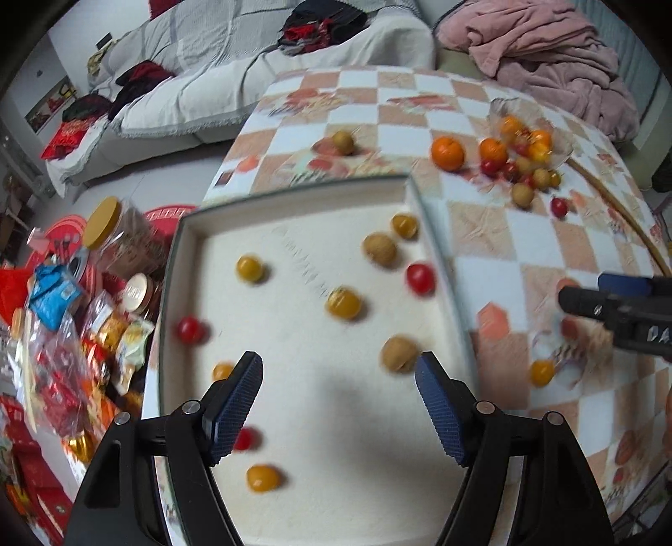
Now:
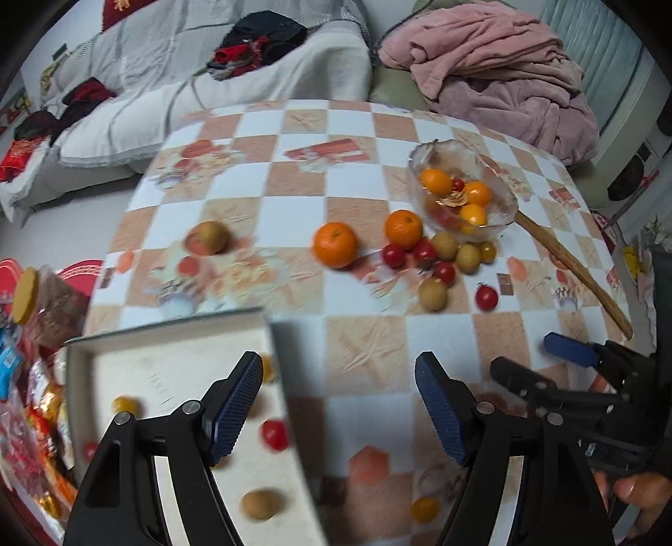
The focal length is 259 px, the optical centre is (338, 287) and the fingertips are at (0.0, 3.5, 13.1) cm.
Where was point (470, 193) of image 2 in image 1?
[536, 137]
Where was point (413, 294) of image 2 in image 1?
[507, 196]
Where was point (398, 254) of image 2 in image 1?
[493, 166]
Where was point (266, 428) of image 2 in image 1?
[411, 271]
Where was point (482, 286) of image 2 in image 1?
[555, 198]
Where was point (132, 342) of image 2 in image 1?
[264, 214]
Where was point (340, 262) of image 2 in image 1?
[453, 164]
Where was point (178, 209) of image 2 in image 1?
[299, 129]
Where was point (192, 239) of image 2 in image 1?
[321, 146]
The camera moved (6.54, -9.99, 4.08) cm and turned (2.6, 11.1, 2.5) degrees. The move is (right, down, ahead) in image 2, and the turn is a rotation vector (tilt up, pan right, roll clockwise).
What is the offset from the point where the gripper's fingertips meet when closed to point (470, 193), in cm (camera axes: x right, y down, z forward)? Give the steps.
Match in image 1: (536, 137)
Lens distortion: too large to triangulate
Depth by eye ≈ 24.4 cm
Right of the camera ≈ 14.4 cm
Down from the camera ≈ -10.2 cm
Offset = (right, down, depth) - fingertips = (14.4, -10.2, 24.4) - (0.0, 3.5, 13.1) = (14.4, -13.7, 11.3) cm
Would the fingertips close on that exact spot? no
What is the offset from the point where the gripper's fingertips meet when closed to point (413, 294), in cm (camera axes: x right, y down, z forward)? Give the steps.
Match in image 1: (507, 196)
Lens distortion: too large to triangulate
Depth by eye ≈ 21.9 cm
Right of the camera ≈ 6.5 cm
Down from the camera ≈ 0.6 cm
Offset = (right, down, depth) - fingertips = (6.5, 0.6, 21.9) - (0.0, 3.5, 13.1) = (6.5, -2.9, 8.8) cm
Would the fingertips close on that exact spot? no
